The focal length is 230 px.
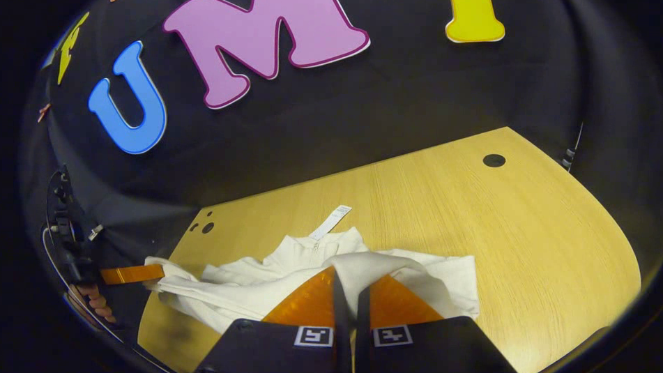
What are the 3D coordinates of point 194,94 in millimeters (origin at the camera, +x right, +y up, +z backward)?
(-314, 225, -399)

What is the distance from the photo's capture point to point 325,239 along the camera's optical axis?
0.447m

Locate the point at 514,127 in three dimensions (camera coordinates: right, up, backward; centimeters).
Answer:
(56.2, 19.8, -50.3)

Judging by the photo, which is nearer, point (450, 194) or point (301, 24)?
point (301, 24)

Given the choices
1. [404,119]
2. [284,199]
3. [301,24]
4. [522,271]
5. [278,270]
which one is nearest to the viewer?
[522,271]

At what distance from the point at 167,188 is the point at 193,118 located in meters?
0.379

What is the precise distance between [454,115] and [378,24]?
1.066 feet

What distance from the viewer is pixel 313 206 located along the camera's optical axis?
57.4cm

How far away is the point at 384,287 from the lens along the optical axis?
11.0 cm

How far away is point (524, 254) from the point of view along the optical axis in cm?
23.7

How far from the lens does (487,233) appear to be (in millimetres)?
308

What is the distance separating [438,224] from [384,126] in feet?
0.953

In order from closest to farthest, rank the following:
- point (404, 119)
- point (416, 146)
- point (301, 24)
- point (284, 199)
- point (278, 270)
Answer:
point (301, 24) → point (278, 270) → point (404, 119) → point (416, 146) → point (284, 199)

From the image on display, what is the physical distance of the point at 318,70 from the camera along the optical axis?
1.273 feet

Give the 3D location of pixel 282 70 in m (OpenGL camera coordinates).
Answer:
(-0.101, 0.255, -0.382)

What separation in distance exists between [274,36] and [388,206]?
455 millimetres

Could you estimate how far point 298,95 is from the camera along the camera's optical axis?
1.420 ft

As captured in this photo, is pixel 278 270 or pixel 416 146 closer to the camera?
pixel 278 270

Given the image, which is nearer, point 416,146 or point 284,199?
point 416,146

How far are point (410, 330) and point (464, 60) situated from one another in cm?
54.9

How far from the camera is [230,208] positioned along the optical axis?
733 millimetres

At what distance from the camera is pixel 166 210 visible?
0.745 m

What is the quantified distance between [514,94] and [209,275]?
38.24 inches
